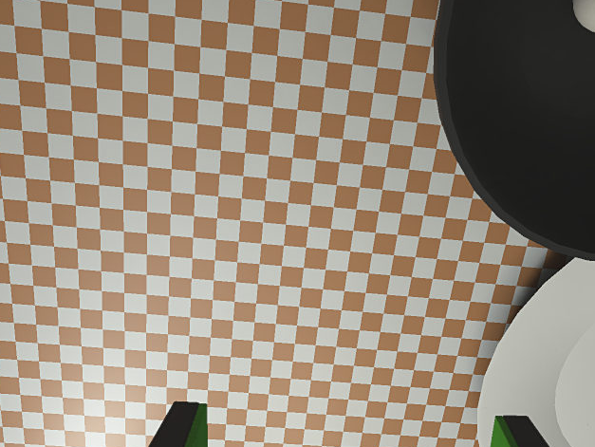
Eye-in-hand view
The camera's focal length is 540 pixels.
Input: how much farther is pixel (269, 351) compared to pixel (443, 11)
In meters, please. Use a full sentence.
Output: In this image, pixel (269, 351) is behind pixel (443, 11) by roughly 0.101 meters.
Input: Estimate the real-world distance between pixel (443, 11) and the bowl at (549, 113). In meters, please. Use a full sentence.
Output: Pixel (443, 11) and the bowl at (549, 113) sit about 0.087 meters from each other.
Input: Say how far pixel (41, 65) is from pixel (566, 363). In meters, please. Use a full sentence.
Output: Pixel (566, 363) lies at a distance from pixel (41, 65) of about 0.279 meters.
Input: Judging from the image, how far is pixel (255, 35) from pixel (411, 444) in meters? Use a full sentence.
Output: The distance from pixel (255, 35) to pixel (411, 444) is 0.222 meters.
